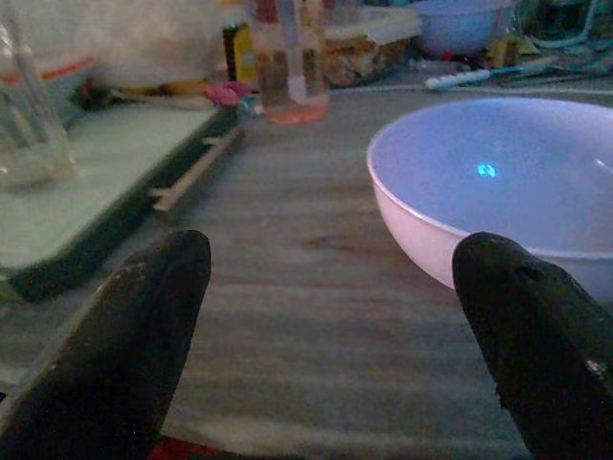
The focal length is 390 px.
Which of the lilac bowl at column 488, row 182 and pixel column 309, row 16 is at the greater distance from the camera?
pixel column 309, row 16
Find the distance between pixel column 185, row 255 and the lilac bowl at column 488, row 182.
about 7.5 in
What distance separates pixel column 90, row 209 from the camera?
about 10.2 in
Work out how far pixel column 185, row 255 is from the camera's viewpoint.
about 3.2 in
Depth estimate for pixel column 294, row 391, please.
about 6.2 in
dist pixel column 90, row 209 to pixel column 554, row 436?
about 10.8 in
